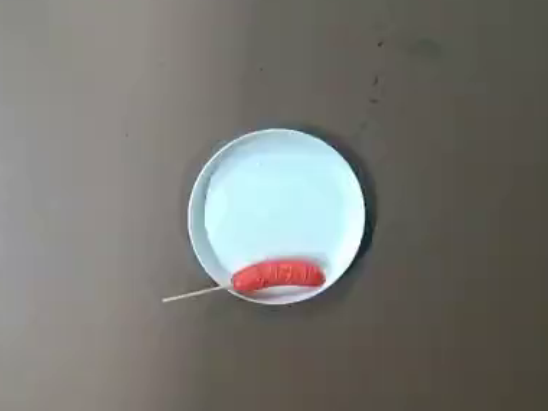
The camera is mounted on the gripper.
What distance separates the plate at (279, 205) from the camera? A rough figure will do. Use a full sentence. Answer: Along the camera's viewing axis, the plate at (279, 205) is 24 inches out.
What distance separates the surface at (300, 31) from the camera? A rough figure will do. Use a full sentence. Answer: Along the camera's viewing axis, the surface at (300, 31) is 23 inches out.
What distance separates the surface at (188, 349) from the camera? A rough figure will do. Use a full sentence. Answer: Along the camera's viewing axis, the surface at (188, 349) is 24 inches out.
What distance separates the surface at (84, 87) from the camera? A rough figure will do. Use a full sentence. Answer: Along the camera's viewing axis, the surface at (84, 87) is 23 inches out.
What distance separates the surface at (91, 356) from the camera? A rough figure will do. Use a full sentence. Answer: Along the camera's viewing axis, the surface at (91, 356) is 24 inches out.
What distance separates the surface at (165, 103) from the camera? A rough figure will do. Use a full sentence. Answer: Along the camera's viewing axis, the surface at (165, 103) is 23 inches out.
